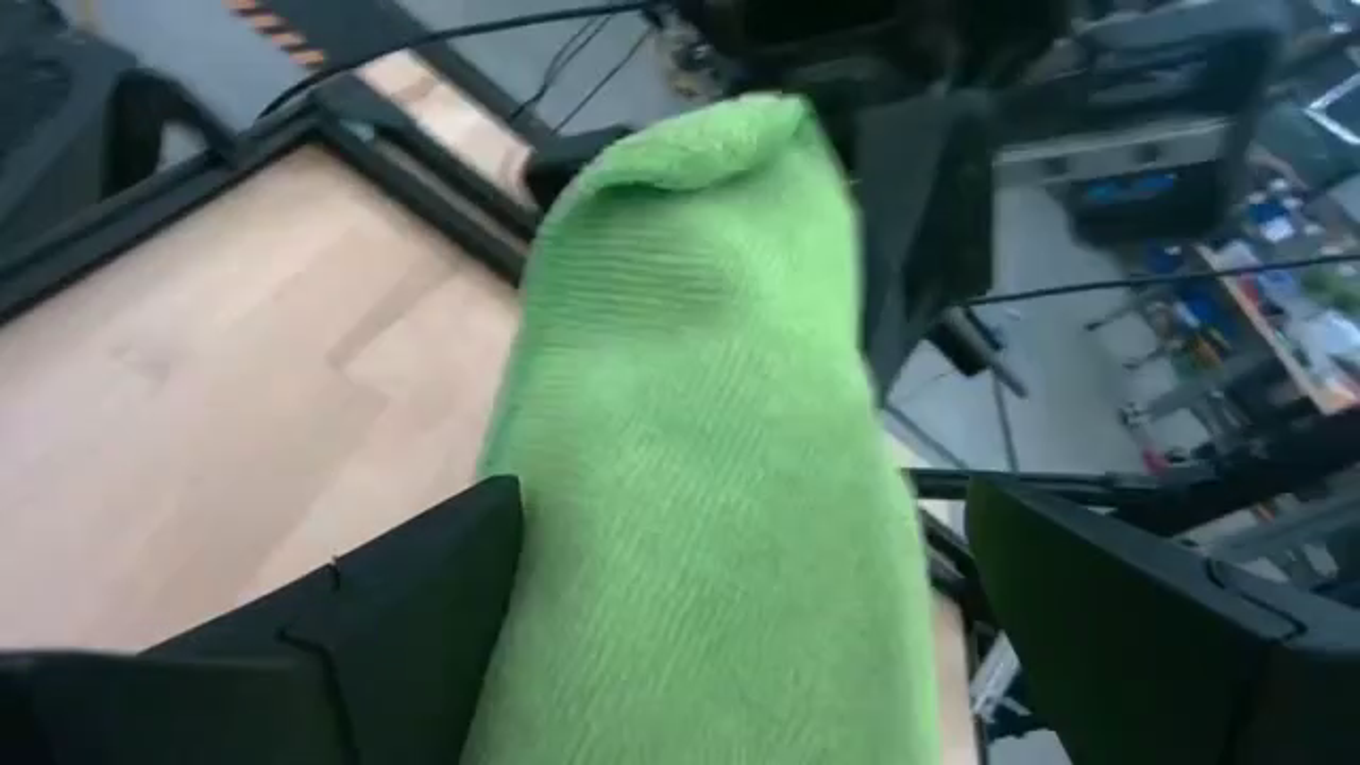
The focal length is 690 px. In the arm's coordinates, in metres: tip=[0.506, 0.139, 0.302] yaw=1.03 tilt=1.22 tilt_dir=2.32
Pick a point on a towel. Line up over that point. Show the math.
Towel: pixel (702, 426)
Going straight down, the gripper lands at: (749, 508)
Gap right in the picture ≈ -0.014 m
Gap up in the picture ≈ 0.006 m
Picture right, in the arm's axes = (cos(yaw), sin(yaw)) = (cos(1.03), sin(1.03)) = (0.515, 0.857)
Picture up, in the arm's axes = (-sin(yaw), cos(yaw)) = (-0.857, 0.515)
Move = gap right * picture right + gap up * picture up = -0.014 * (0.515, 0.857) + 0.006 * (-0.857, 0.515) = (-0.012, -0.009) m
Goal = tip + move = (0.506, 0.139) + (-0.012, -0.009) = (0.494, 0.130) m
Length of the move = sqrt((-0.012)^2 + (-0.009)^2) = 0.015 m
Lined up before the move (within 0.02 m)? 0.015 < 0.02, so yes
